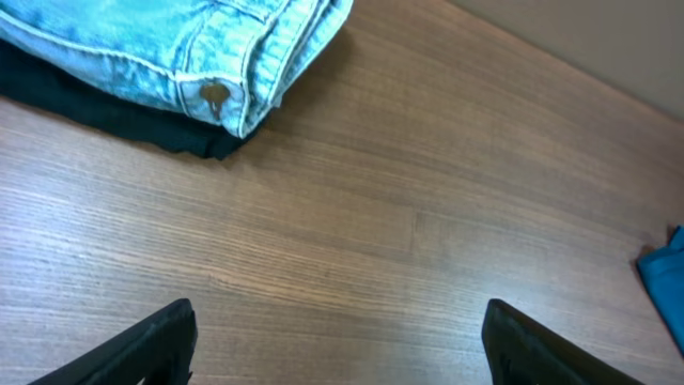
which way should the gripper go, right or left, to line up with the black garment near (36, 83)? left
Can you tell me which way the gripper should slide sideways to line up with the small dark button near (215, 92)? left
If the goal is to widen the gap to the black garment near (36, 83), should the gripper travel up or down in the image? down
